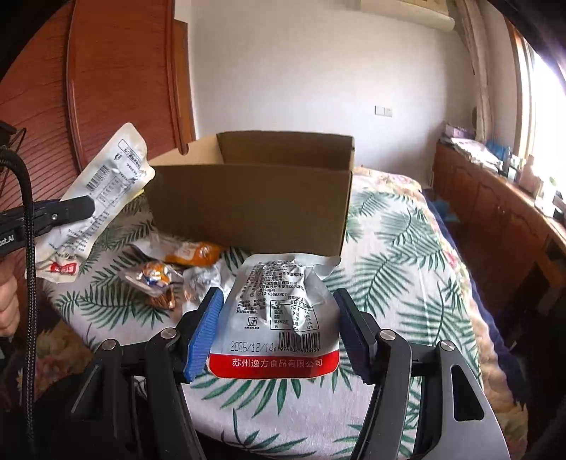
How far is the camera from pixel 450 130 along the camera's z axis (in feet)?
4.214

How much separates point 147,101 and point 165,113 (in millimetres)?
169

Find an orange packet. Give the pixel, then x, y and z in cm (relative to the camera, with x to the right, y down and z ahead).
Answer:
(196, 253), at (-10.1, 2.3, 26.1)

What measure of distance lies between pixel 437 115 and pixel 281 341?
2313 mm

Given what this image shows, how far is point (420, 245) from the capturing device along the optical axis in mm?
283

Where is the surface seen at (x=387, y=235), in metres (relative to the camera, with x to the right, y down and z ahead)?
(0.173, 0.000, 0.309)

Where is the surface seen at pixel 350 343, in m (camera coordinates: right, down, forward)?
(0.032, 0.047, 0.083)

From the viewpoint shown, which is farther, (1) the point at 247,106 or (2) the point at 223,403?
(1) the point at 247,106

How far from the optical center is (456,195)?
127.9 centimetres

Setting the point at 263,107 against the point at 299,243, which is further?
the point at 263,107

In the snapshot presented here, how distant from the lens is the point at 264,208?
24.1 cm

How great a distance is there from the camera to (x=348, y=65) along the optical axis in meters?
1.417

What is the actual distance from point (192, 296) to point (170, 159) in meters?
0.252

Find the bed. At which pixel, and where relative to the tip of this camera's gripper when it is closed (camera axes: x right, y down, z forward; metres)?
(406, 255), offset (0.183, -0.008, 0.141)

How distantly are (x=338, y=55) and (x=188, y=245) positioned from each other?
6.767 ft

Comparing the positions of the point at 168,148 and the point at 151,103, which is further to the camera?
the point at 168,148

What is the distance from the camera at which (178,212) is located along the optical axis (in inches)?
11.66

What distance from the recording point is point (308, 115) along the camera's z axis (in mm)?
1803

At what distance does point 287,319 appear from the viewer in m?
0.099

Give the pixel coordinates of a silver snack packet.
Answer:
(279,314)

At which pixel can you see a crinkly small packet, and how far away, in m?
(153, 278), 0.212 m
